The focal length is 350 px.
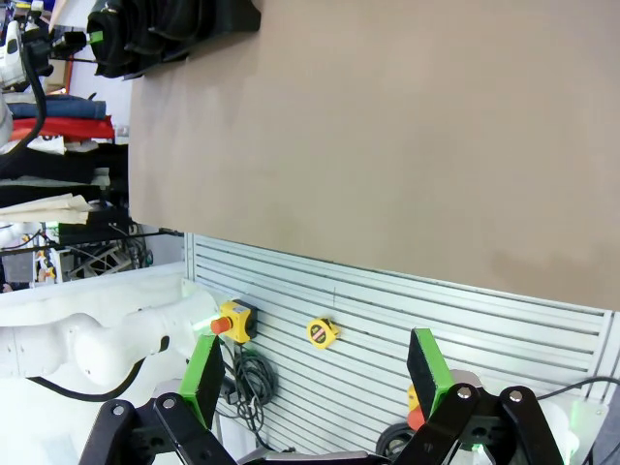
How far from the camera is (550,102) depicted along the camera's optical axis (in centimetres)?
28.5

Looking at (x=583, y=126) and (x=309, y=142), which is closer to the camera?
(x=583, y=126)

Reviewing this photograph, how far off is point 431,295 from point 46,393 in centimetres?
181.3

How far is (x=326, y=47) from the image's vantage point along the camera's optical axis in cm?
44.6

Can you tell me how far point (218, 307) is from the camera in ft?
2.924

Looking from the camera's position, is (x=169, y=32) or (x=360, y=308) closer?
(x=169, y=32)

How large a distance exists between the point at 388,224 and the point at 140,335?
2.053ft

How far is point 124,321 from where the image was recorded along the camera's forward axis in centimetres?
73.8

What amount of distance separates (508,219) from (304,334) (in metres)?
0.504

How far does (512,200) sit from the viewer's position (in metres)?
0.329

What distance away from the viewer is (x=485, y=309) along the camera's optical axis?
48.6 centimetres

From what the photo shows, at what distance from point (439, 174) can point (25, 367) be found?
0.821 metres

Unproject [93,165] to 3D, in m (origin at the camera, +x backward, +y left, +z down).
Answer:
(-1.516, 1.083, -0.372)

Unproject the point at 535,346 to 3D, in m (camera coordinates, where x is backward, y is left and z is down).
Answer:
(-0.437, -0.340, 0.161)

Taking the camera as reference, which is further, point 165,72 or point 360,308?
point 165,72

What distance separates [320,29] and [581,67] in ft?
1.158

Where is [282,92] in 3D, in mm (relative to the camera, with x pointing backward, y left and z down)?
(-506, 41, -224)

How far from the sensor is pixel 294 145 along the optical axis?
50.6 cm

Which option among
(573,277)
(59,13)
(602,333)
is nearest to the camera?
(573,277)

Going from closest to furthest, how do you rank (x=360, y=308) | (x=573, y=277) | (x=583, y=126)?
(x=583, y=126)
(x=573, y=277)
(x=360, y=308)

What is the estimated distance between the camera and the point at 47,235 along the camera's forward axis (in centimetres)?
239.6

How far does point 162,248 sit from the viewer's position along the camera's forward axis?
2.640 meters

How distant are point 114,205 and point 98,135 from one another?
1.293 meters
